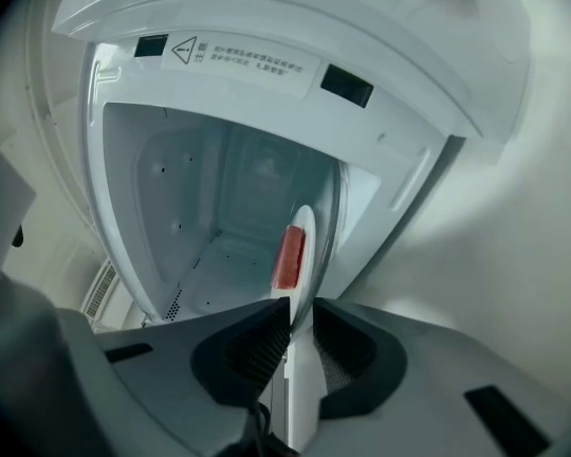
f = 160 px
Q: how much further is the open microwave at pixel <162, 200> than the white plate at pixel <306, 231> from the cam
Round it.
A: around 3 centimeters
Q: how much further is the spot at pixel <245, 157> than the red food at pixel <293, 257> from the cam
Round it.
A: around 14 centimeters
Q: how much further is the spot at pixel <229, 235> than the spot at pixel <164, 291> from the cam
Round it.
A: around 20 centimeters
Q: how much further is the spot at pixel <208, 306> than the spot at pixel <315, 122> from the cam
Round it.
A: around 20 centimeters
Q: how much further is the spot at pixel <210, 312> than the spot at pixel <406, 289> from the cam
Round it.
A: around 16 centimeters
